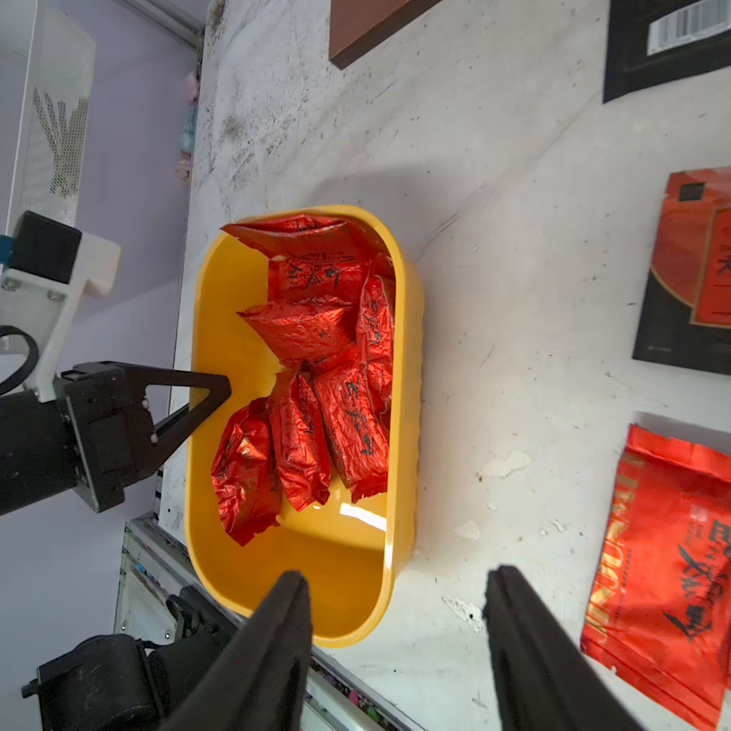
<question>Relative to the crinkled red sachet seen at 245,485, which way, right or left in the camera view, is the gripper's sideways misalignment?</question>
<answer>Right.</answer>
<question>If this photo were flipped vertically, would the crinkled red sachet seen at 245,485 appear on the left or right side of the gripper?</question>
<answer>Left.</answer>
